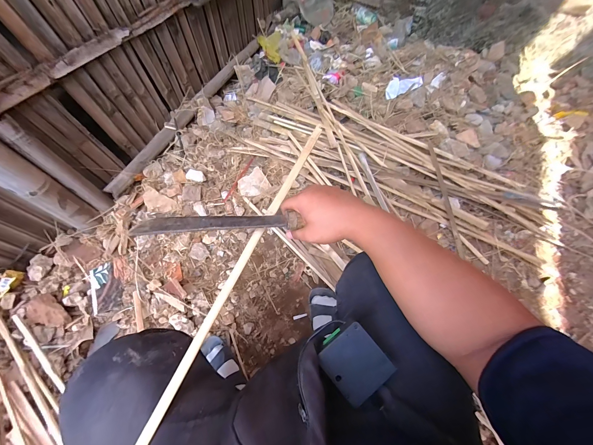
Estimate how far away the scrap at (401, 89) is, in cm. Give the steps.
Opposite edges: (385, 94), (422, 77)
Actual size ≈ 17.9 cm
Size in the image = √((422 - 385)² + (94 - 77)²) = 41 px
Focal length ≈ 260 px
Depth = focal length · actual size / size in the image = 260 · 17.9 / 41 = 113.5 cm
